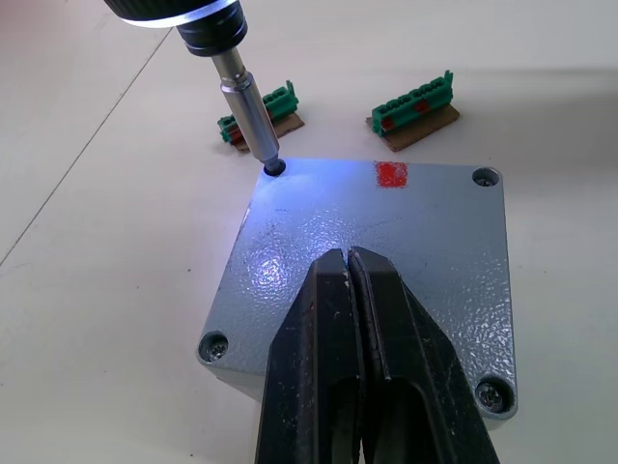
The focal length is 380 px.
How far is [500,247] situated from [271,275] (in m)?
0.063

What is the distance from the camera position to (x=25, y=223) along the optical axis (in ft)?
0.710

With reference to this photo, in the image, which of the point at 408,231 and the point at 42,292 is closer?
the point at 408,231

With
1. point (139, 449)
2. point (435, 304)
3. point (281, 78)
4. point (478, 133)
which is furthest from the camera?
point (281, 78)

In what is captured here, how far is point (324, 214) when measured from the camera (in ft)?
0.382

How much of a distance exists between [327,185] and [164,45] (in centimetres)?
24.9

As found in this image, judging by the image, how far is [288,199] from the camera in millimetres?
123

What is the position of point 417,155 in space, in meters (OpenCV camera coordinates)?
(0.057, -0.039, 0.202)

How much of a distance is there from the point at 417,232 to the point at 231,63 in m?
0.068

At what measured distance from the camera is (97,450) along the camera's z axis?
141mm

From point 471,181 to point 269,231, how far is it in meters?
0.063

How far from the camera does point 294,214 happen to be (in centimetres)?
11.9

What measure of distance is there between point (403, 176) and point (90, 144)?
0.709 ft

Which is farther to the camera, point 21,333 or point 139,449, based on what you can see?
point 21,333

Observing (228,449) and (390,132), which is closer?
(228,449)

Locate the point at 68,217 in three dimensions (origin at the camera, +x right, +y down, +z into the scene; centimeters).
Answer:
(-13.6, -0.7, 21.4)

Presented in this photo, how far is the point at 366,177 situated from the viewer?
12.2cm

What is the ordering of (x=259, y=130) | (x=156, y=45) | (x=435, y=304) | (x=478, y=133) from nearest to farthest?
(x=435, y=304)
(x=259, y=130)
(x=478, y=133)
(x=156, y=45)

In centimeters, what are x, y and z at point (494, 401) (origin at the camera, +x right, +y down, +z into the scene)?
(4.1, 3.8, 8.2)

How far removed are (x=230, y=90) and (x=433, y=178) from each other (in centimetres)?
6.6

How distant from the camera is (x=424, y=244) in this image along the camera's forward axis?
0.348ft

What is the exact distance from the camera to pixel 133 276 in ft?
0.604

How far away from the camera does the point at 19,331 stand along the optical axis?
0.582ft
